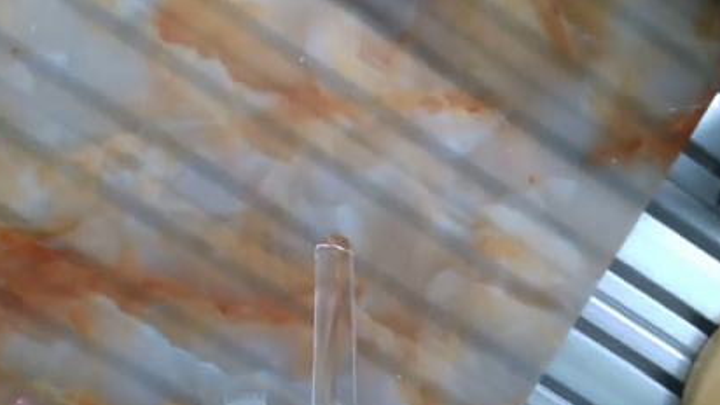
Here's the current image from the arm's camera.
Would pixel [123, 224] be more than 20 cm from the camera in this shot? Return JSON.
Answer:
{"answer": true}
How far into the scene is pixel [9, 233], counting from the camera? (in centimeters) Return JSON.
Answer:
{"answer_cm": 43}
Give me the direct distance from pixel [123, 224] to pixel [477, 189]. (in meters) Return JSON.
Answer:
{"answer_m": 0.20}
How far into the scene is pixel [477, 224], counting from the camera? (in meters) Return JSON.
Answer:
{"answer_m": 0.45}
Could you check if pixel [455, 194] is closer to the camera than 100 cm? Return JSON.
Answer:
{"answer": true}
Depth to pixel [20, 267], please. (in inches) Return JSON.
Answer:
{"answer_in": 17}
